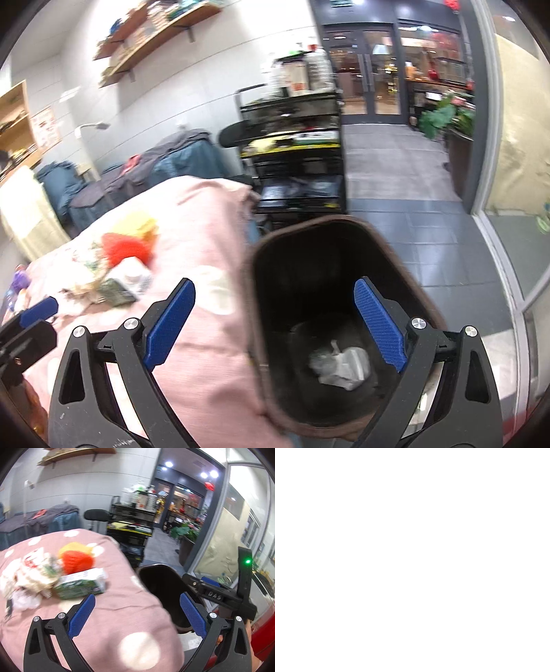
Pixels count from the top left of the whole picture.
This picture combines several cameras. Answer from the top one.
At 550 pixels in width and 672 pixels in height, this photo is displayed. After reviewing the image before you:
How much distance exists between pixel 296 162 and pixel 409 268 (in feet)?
2.58

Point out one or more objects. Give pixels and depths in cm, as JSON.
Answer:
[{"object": "black cart", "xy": [296, 159], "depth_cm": 77.8}, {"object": "dark bin", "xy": [330, 293], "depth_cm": 44.9}]

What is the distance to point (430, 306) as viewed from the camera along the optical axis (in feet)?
0.61

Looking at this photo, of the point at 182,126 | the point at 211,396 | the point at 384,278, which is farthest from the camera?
the point at 182,126

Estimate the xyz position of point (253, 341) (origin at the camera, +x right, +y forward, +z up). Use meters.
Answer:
(-0.025, 0.211, -0.132)

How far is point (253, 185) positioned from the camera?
905 mm

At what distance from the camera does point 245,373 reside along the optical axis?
158 millimetres

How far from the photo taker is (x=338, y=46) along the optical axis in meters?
2.81

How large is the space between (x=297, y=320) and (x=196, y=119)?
1.38 m

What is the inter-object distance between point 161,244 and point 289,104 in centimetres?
59.0

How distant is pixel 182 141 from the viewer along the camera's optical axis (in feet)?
3.45

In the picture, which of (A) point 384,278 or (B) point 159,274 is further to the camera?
(A) point 384,278

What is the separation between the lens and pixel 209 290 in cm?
22.5

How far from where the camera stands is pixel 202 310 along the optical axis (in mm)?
195

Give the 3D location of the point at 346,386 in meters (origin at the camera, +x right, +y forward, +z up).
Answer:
(0.152, 0.333, -0.348)

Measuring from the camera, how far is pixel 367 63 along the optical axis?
285.1 centimetres

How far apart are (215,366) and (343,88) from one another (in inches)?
174.15

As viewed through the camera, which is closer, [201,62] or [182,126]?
[201,62]
